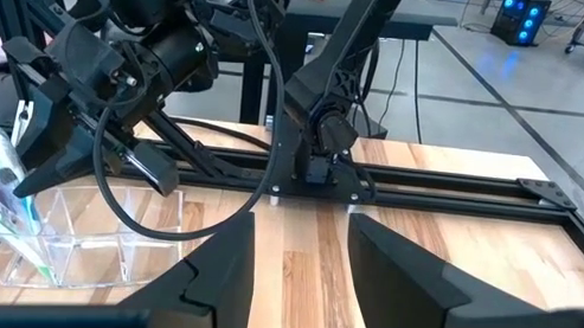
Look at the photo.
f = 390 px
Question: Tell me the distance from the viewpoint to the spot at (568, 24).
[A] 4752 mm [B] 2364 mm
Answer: A

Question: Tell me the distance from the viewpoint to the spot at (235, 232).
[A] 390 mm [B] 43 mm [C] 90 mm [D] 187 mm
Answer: C

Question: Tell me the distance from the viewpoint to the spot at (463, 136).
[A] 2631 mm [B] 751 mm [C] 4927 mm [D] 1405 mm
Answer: A

